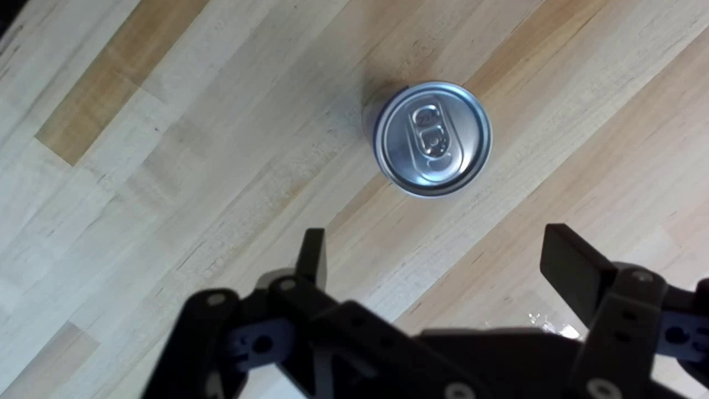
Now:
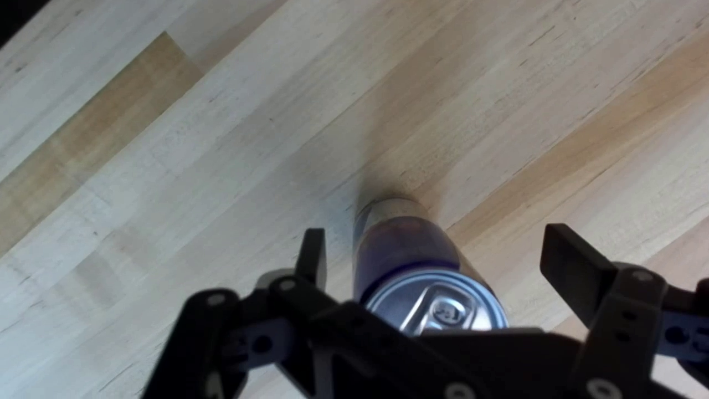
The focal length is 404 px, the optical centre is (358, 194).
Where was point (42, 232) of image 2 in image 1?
[111, 133]
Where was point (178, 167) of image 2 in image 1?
[219, 60]
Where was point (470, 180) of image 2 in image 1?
[474, 42]
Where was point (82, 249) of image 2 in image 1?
[147, 145]
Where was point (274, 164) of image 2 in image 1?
[303, 48]
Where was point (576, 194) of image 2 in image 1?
[567, 44]
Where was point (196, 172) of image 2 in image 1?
[236, 63]
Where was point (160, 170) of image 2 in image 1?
[205, 65]
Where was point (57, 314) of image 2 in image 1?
[133, 206]
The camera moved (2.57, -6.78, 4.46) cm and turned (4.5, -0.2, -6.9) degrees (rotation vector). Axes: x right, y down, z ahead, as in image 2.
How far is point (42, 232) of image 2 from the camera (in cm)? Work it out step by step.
Same point in image 1: (111, 133)
Lens distortion: small
Without the rotation = (111, 133) rotated by (-4.5, 0.2, 6.9) degrees = (123, 137)
Disparity in y = 137 - 232 = -95 px
Pixels from centre = 137 - 194 = -57 px
Depth = (focal length * move down - pixels from centre * move ahead) / disparity = (404 * (-6.78) - (-57) * 4.46) / (-95) = (-2739.12 - (-254.22)) / (-95) = -2484.9 / (-95) = 26.2 cm
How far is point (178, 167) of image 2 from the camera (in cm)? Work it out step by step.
Same point in image 1: (219, 60)
Lens distortion: small
Without the rotation = (219, 60) rotated by (-4.5, 0.2, 6.9) degrees = (239, 79)
Disparity in y = 79 - 167 = -88 px
Pixels from centre = 79 - 194 = -115 px
Depth = (focal length * move down - pixels from centre * move ahead) / disparity = (404 * (-6.78) - (-115) * 4.46) / (-88) = (-2739.12 - (-512.9)) / (-88) = -2226.22 / (-88) = 25.3 cm
